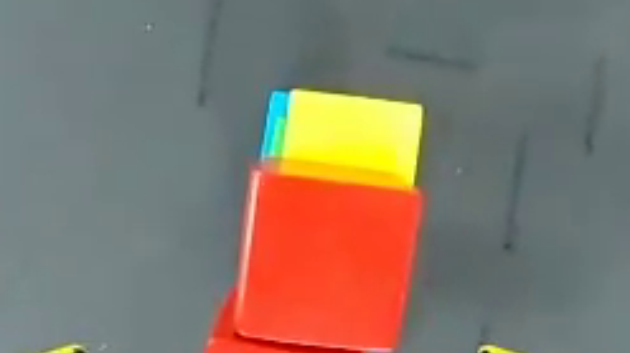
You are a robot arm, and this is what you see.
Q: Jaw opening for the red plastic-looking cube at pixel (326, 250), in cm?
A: 3.0
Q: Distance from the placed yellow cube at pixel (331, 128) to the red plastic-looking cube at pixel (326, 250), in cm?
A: 3.3
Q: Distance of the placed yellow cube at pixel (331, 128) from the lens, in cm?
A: 11.7
